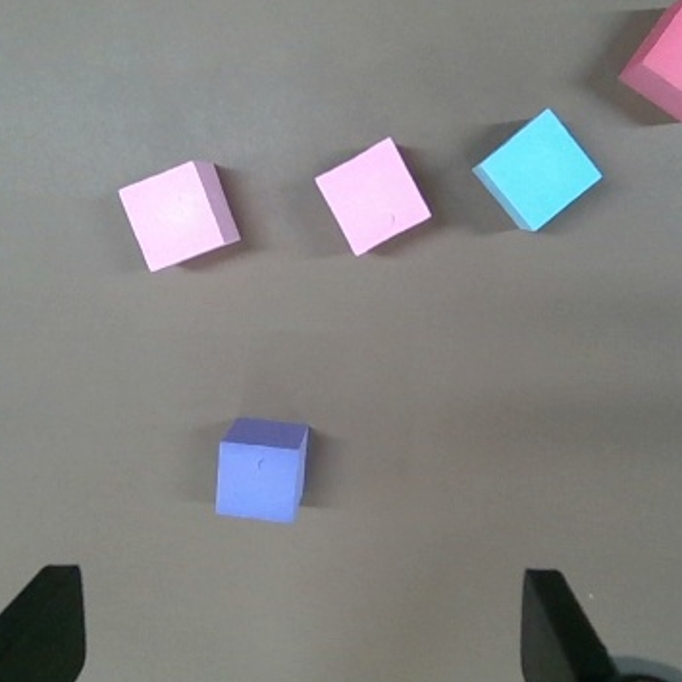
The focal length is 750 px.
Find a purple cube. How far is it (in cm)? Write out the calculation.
Location: (261, 471)
Edge pixels: (256, 518), (266, 421)
Size in the image = sqrt((266 - 256)^2 + (518 - 421)^2) = 98 px
Actual size ≈ 7.7 cm
Depth = focal length * actual size / size in the image = 750 * 7.7 / 98 = 58.9 cm
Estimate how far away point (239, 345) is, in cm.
60.8
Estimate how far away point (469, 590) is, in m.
0.63
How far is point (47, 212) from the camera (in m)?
0.60
